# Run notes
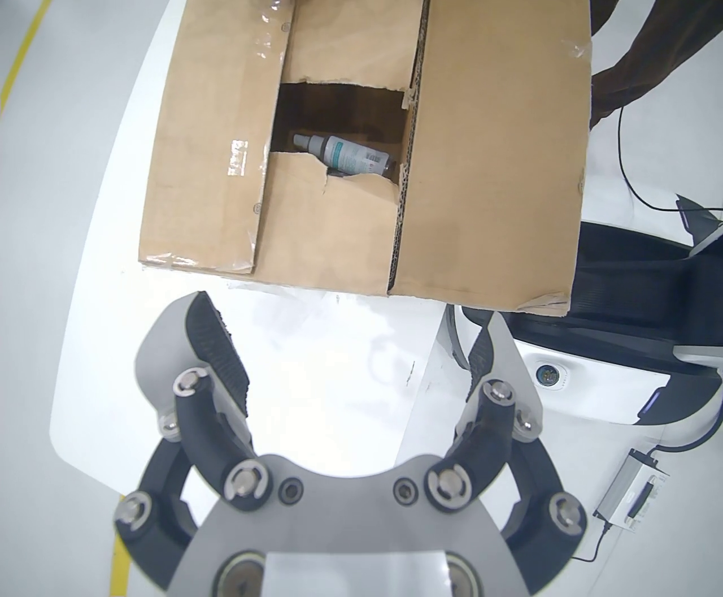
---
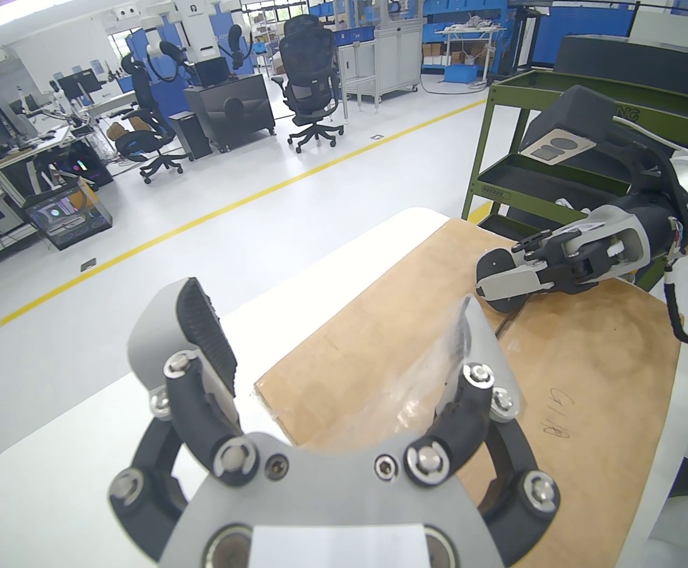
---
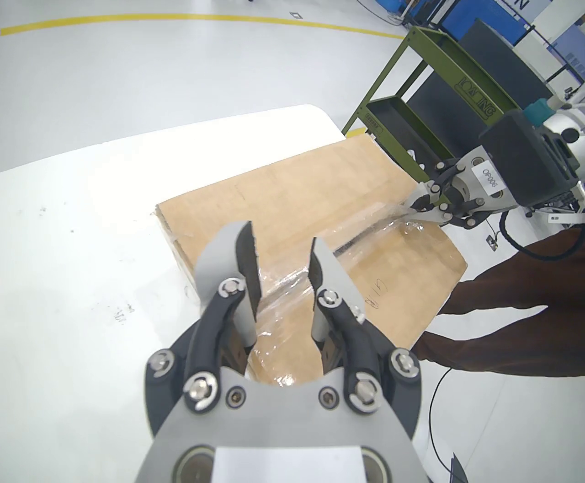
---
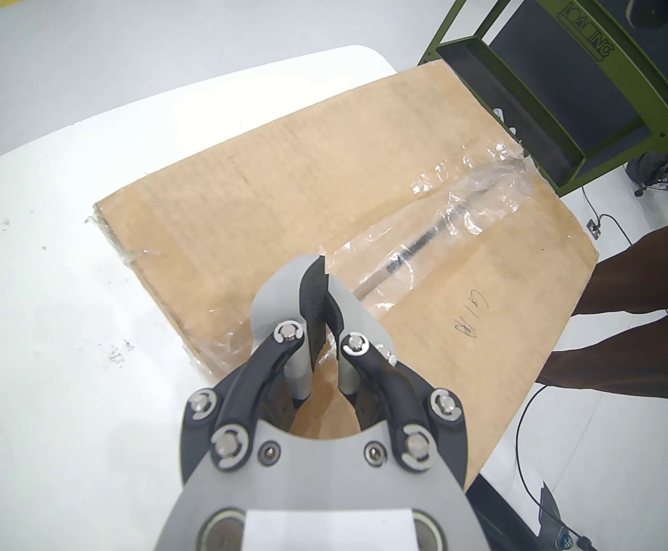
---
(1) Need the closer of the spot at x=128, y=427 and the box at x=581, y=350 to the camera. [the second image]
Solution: the box at x=581, y=350
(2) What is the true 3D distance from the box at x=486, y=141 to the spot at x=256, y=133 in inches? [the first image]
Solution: 8 inches
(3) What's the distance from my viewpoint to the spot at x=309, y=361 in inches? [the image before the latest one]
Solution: 7 inches
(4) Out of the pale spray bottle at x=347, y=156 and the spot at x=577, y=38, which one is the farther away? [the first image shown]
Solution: the pale spray bottle at x=347, y=156
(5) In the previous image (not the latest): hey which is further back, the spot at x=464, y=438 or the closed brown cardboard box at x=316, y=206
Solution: the spot at x=464, y=438
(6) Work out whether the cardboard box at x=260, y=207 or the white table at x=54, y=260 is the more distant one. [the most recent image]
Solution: the white table
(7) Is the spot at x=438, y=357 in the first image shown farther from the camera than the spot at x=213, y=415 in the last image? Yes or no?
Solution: yes
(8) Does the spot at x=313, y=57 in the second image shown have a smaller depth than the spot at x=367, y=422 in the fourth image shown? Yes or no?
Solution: no
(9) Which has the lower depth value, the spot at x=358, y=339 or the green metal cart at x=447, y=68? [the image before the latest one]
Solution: the spot at x=358, y=339
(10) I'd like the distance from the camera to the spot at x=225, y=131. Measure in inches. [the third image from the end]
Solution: 120 inches
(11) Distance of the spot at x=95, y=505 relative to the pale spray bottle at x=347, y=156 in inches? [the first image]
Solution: 72 inches
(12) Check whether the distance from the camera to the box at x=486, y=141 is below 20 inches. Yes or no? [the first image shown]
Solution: yes
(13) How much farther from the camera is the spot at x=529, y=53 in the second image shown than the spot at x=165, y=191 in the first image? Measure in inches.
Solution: 141 inches
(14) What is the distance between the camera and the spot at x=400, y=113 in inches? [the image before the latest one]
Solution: 46 inches
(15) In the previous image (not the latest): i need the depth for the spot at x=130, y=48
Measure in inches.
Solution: 51 inches
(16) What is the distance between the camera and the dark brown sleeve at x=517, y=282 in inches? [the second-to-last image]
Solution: 24 inches
